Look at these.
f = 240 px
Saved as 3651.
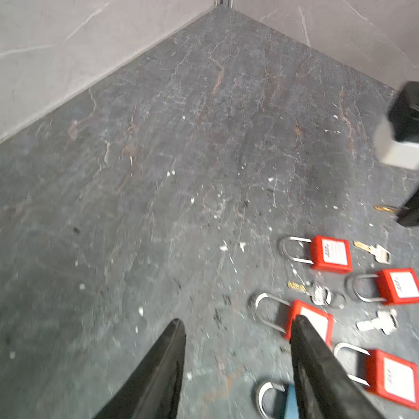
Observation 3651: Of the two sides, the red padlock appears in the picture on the right.
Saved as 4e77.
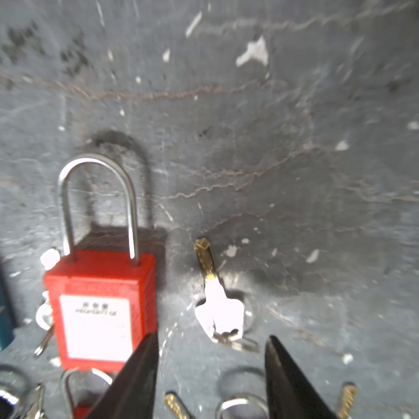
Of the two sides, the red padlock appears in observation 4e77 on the left.
